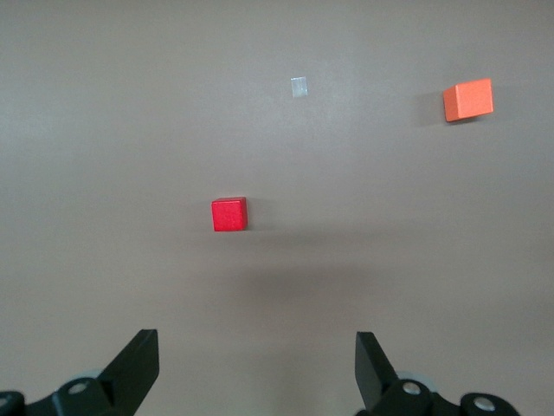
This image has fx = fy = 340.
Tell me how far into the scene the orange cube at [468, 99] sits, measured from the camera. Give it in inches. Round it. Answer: 19 in
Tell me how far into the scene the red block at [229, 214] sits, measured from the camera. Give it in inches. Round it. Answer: 21 in
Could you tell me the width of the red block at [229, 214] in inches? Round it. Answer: 2 in
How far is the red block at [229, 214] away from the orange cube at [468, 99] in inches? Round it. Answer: 16 in
